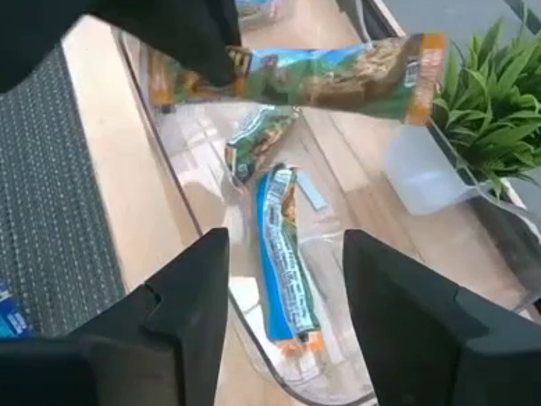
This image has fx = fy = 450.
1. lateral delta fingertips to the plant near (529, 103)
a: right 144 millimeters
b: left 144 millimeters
a: right 144 millimeters
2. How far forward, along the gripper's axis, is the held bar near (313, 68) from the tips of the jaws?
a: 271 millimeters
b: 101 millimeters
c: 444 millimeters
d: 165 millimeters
b: 101 millimeters
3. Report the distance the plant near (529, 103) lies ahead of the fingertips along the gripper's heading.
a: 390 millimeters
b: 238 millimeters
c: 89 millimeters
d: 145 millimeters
d: 145 millimeters
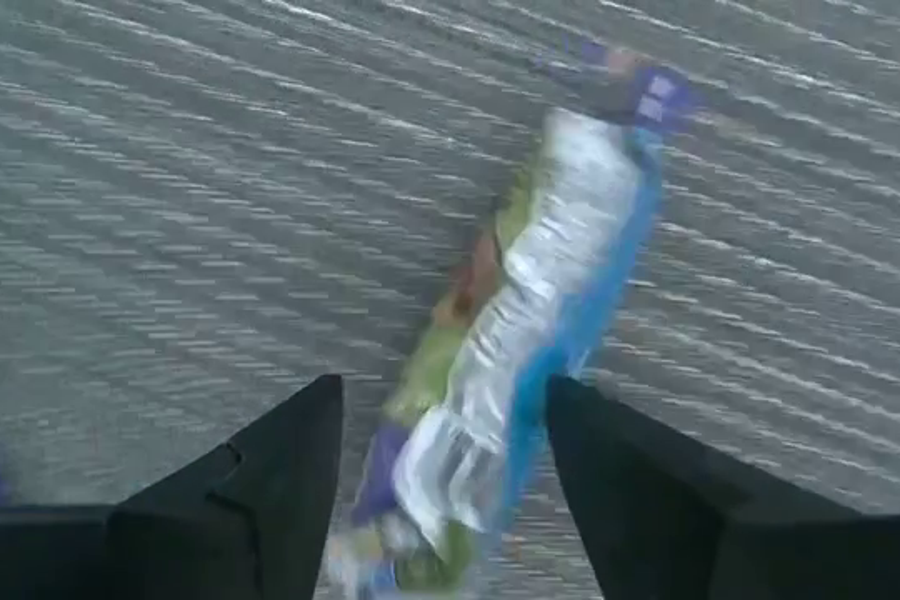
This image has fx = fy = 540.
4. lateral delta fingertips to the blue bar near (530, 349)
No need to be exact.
right 15 millimeters
